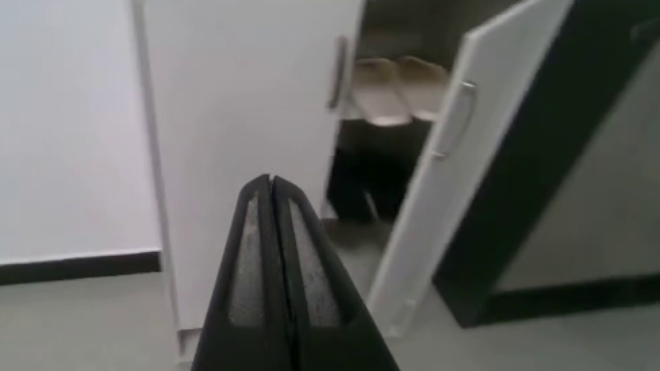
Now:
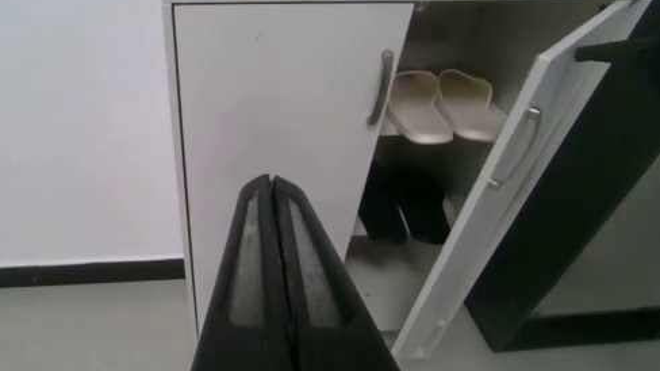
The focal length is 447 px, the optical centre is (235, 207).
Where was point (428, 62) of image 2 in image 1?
[389, 51]
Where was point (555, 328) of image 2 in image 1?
[517, 302]
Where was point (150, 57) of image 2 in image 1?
[120, 51]
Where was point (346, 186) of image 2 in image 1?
[312, 168]
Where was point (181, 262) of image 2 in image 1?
[157, 254]
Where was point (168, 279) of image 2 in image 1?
[145, 273]
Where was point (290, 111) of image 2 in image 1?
[254, 97]
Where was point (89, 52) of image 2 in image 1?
[59, 47]
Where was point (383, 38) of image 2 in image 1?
[335, 25]
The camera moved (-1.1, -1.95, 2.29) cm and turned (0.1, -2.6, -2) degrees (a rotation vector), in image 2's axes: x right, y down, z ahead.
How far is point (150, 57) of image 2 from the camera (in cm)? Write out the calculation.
Same point in image 1: (120, 51)
Lens distortion: small
Corrected for the turn = (120, 51) rotated by (-0.1, 2.6, 2) degrees = (147, 50)
Disparity in y = 50 - 57 = -7 px, too small to triangulate
Depth by eye ≈ 69.6 cm
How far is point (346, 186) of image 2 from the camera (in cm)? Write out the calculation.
Same point in image 1: (312, 168)
Lens distortion: small
Corrected for the turn = (312, 168) rotated by (-0.1, 2.6, 2) degrees = (334, 172)
Disparity in y = 172 - 186 = -14 px
Pixels from centre = 172 - 207 = -35 px
Depth = (focal length · move down - pixels from centre · move ahead) / disparity = (447 · (-1.95) - (-35) · 2.29) / (-14) = (-871.65 - (-80.15)) / (-14) = -791.5 / (-14) = 56.5 cm
